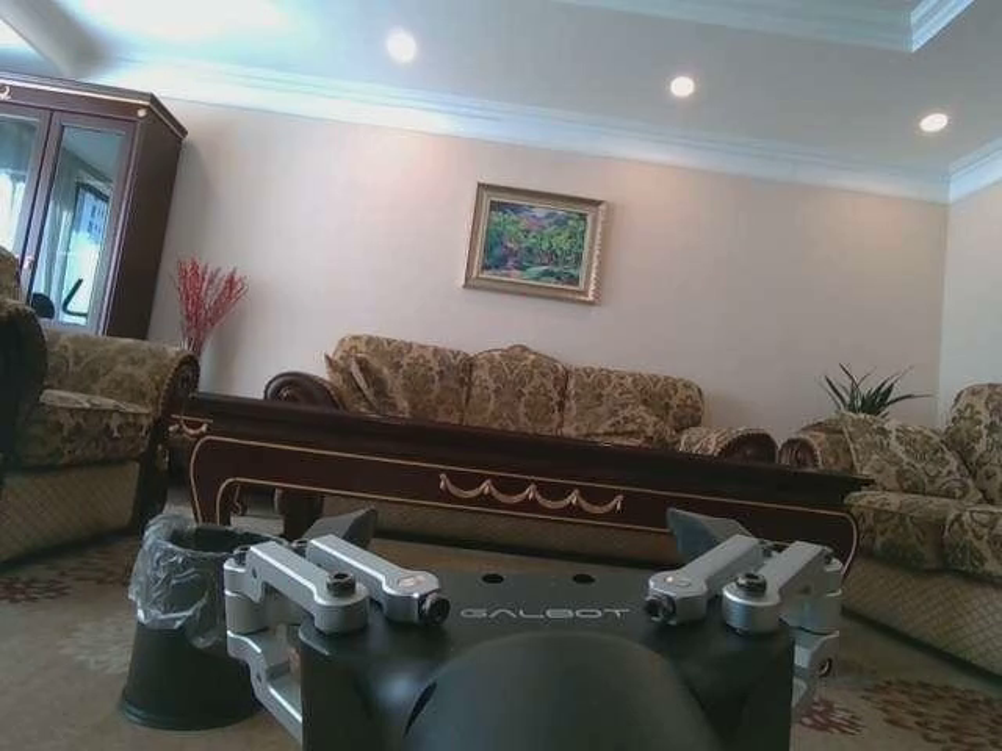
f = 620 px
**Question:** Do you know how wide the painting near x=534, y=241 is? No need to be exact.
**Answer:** Somewhere near 79 cm.

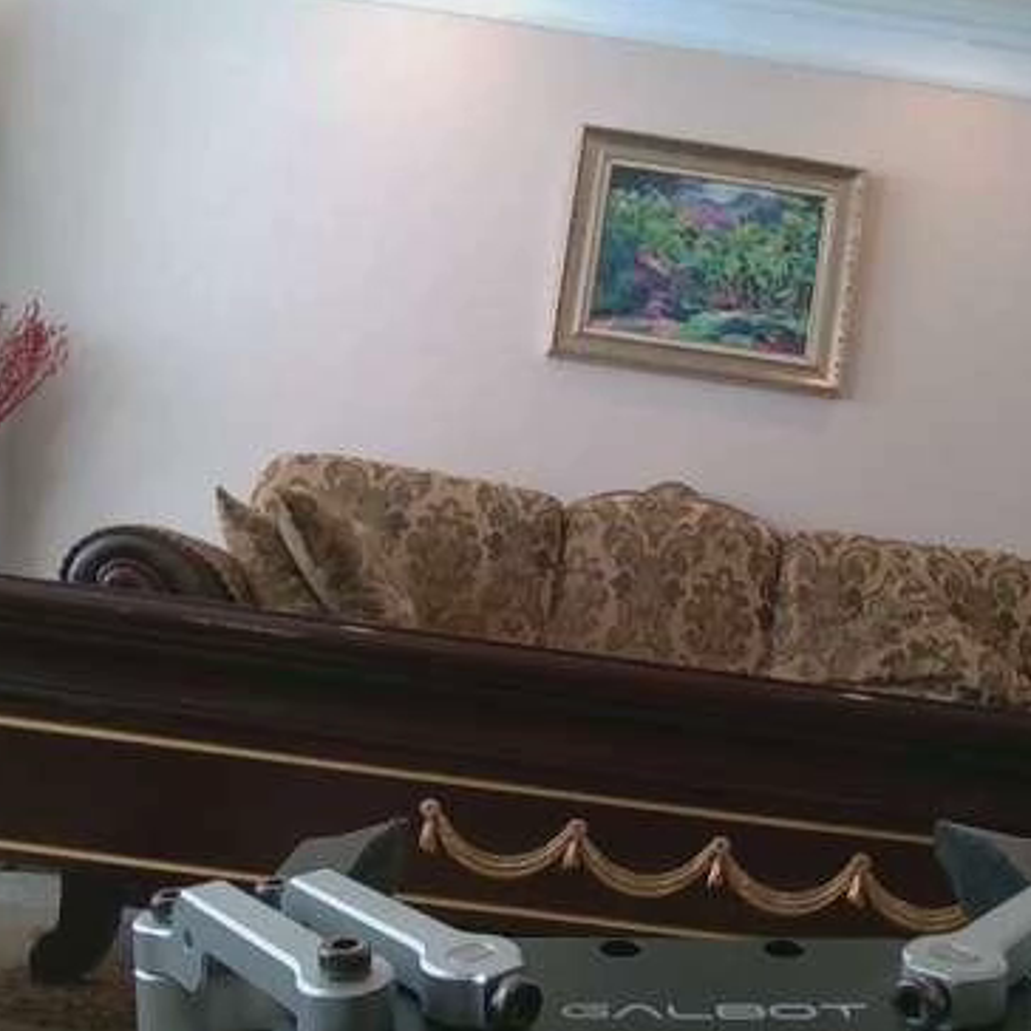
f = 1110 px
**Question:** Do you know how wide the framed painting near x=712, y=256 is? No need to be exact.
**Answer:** Somewhere near 79 cm.

